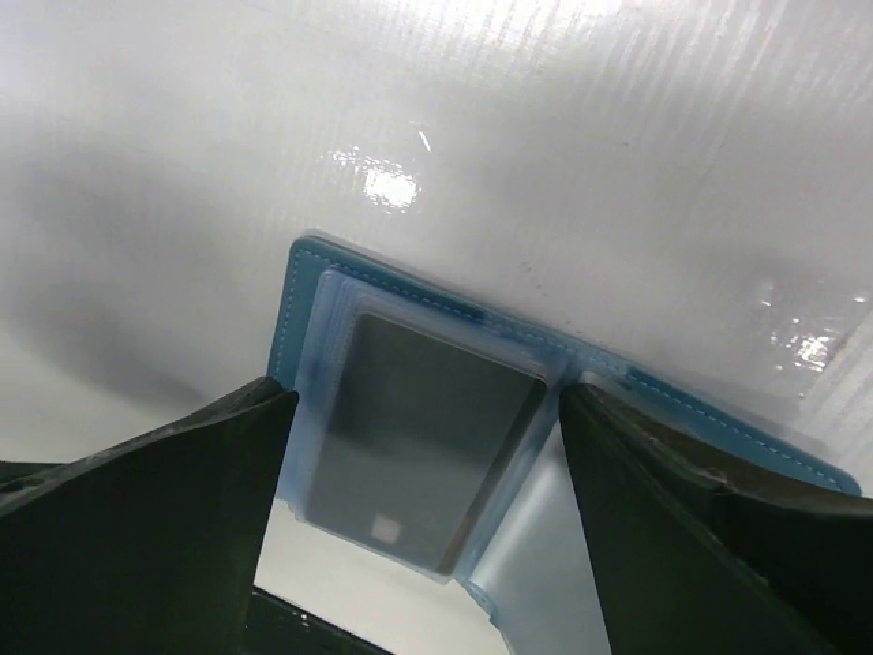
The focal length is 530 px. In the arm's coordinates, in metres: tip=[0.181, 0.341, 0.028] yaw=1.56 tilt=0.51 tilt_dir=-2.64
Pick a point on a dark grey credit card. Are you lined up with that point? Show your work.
Dark grey credit card: at (428, 422)
Spot straight below the gripper: (435, 387)
Error right in the picture ≈ -0.002 m
Error up in the picture ≈ -0.013 m
Picture right, in the arm's axes = (cos(yaw), sin(yaw)) = (cos(1.56), sin(1.56)) = (0.011, 1.000)
Picture up, in the arm's axes = (-sin(yaw), cos(yaw)) = (-1.000, 0.011)
Move = error right · picture right + error up · picture up = -0.002 · (0.011, 1.000) + (-0.013) · (-1.000, 0.011) = (0.013, -0.002) m
New position = tip + move = (0.181, 0.341) + (0.013, -0.002) = (0.194, 0.339) m
Distance to move = √(0.013² + (-0.002)²) = 0.013 m
Lined up (within 0.02 m)? 0.013 < 0.02, so yes
